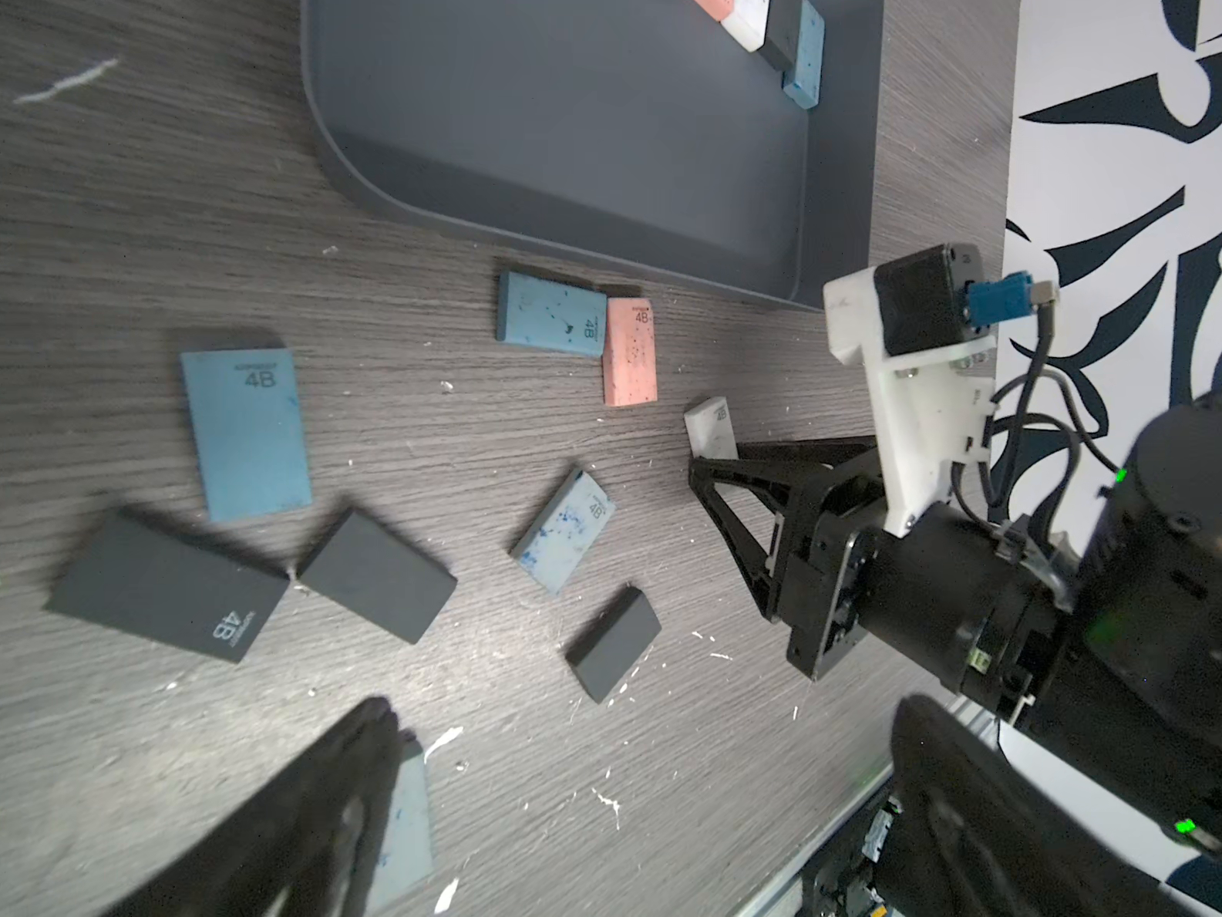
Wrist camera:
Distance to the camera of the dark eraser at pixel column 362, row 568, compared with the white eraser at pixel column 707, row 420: closer.
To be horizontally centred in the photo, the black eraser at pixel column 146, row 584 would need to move right.
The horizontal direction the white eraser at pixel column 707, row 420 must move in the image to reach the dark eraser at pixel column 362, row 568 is left.
